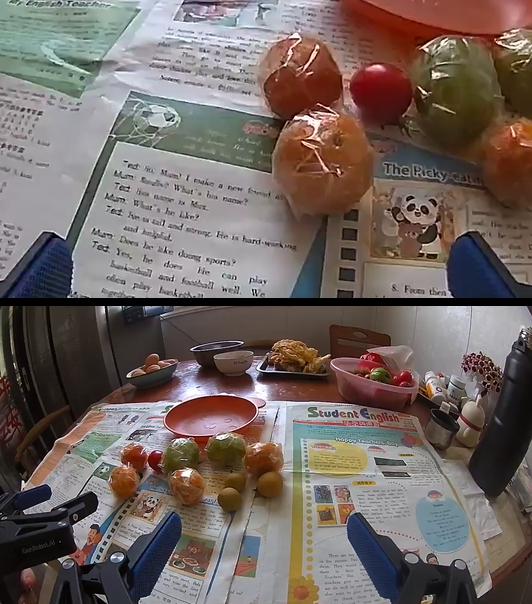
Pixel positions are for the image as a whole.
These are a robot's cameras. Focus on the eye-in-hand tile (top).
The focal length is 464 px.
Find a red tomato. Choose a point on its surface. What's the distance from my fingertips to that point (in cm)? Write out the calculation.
Where the fingertips would meet: at (256, 235), depth ≈ 13.1 cm
Red tomato: at (380, 91), depth ≈ 20.8 cm
Ahead = object depth - fingertip depth = 20.8 - 13.1 = 7.7 cm
Right of the fingertips ≈ 5.7 cm
Down from the fingertips ≈ -4.6 cm
Distance = sqrt(ahead^2 + right^2 + down^2) = sqrt(7.7^2 + 5.7^2 + (-4.6)^2) = 10.6 cm
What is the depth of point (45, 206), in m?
0.184
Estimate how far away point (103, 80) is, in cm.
23.5
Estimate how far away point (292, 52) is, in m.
0.199
